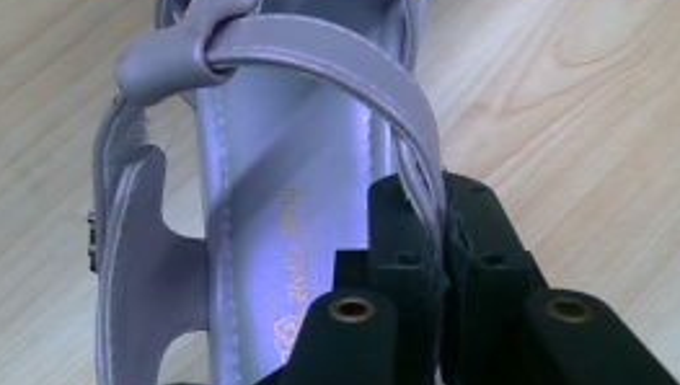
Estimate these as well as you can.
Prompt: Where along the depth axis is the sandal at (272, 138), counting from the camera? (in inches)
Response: Depth: 6.0 in.

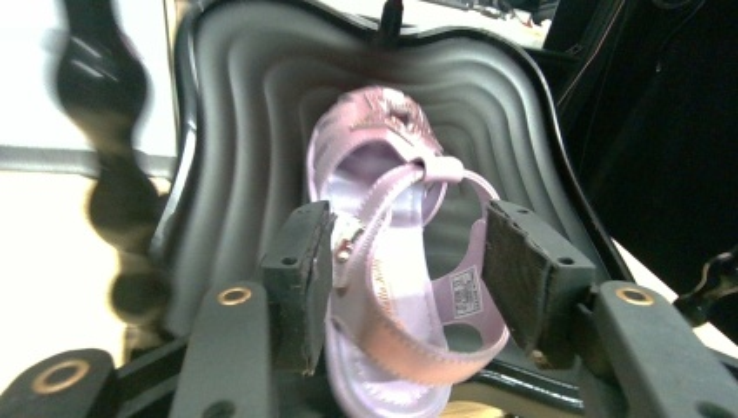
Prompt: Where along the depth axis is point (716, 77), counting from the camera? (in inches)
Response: Depth: 20.0 in.

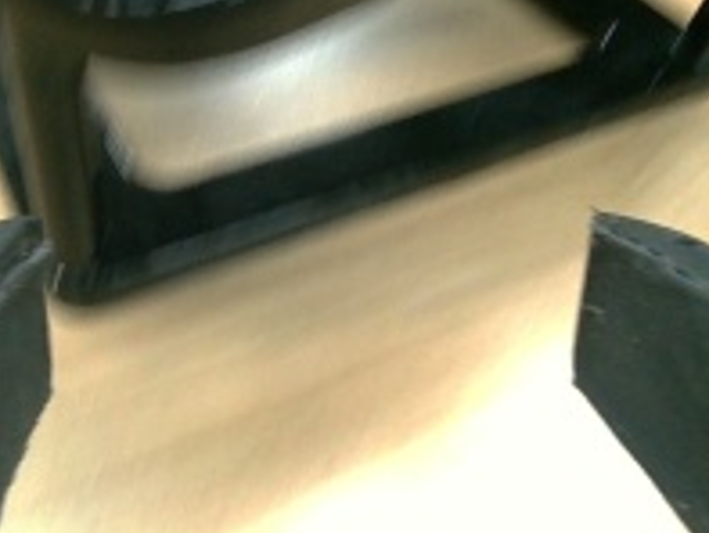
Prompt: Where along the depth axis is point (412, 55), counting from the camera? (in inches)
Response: Depth: 12.0 in.

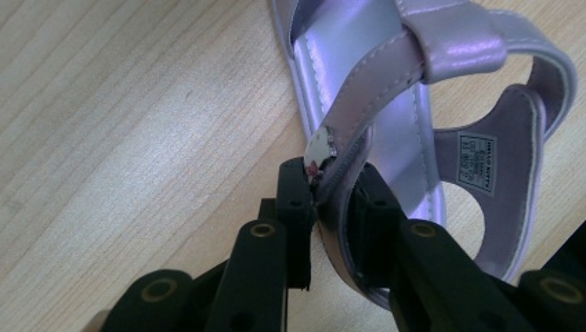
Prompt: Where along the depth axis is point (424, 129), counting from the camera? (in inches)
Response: Depth: 5.3 in.

